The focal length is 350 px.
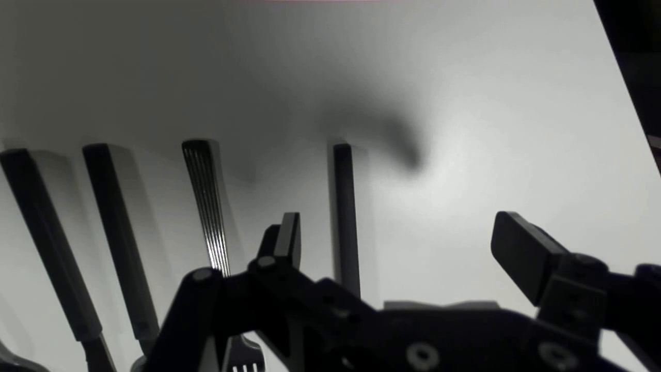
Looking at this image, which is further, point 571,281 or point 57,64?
point 57,64

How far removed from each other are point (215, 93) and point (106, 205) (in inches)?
3.12

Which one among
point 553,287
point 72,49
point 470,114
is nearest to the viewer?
point 553,287

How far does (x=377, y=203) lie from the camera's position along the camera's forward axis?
0.661 ft

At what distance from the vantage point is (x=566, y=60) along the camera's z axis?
0.184 metres

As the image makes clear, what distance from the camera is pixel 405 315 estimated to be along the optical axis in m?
0.086

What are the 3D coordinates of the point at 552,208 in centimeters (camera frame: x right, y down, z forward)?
(13.9, 1.4, 21.7)

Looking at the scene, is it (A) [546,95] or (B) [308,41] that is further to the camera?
(A) [546,95]

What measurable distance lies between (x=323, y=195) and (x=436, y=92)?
0.080 metres

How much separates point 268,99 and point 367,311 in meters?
0.120

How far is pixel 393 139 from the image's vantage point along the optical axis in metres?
0.189

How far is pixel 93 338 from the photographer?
206 millimetres

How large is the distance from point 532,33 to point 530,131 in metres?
0.051

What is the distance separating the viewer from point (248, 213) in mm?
194

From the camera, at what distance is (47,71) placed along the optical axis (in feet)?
0.516

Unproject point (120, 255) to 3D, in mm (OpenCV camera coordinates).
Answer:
(-108, 37, 187)

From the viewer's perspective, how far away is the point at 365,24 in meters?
0.166

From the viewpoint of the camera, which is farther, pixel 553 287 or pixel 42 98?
pixel 42 98

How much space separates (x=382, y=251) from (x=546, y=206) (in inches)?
4.09

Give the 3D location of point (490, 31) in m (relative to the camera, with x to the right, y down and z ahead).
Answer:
(0.082, -0.076, 0.174)

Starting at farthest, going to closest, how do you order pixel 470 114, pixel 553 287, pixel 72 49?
1. pixel 470 114
2. pixel 72 49
3. pixel 553 287

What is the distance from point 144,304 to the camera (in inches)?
7.85

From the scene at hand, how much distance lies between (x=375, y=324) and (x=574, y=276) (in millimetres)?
65
